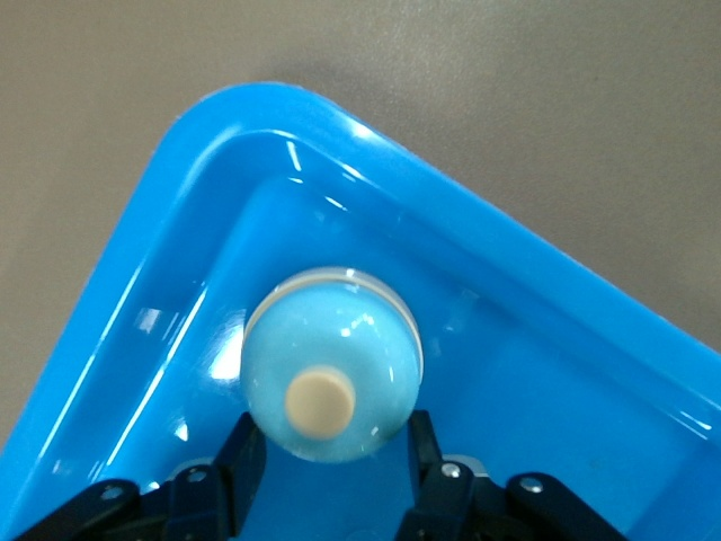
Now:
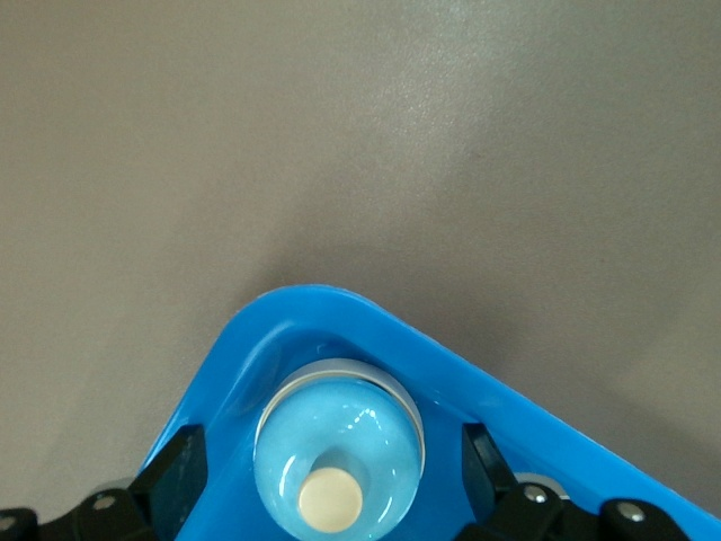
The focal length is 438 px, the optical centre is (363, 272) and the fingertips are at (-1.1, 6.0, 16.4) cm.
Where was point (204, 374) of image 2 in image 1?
[136, 205]
